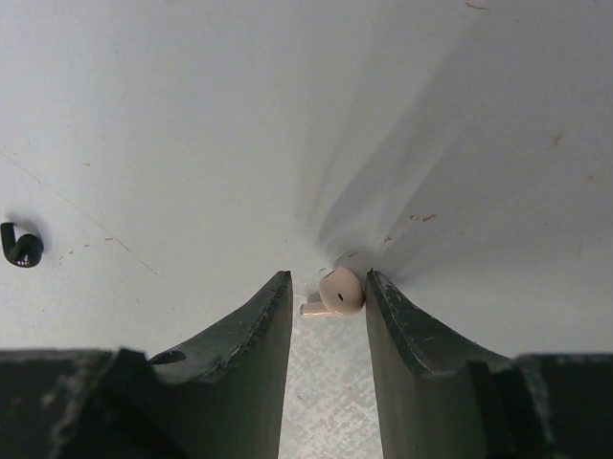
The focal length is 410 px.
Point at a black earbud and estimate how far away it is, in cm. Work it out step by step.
Location: (21, 247)
Edges: (0, 236), (40, 259)
Size in pixels = √((40 - 0)² + (259 - 236)²) = 46 px
True size ≈ 2.5 cm
Depth = focal length × true size / size in pixels = 410 × 2.5 / 46 = 22.3 cm
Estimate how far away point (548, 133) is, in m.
0.11
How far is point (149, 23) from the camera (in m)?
0.15
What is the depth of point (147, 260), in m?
0.20
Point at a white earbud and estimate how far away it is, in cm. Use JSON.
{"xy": [341, 291], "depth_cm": 14.9}
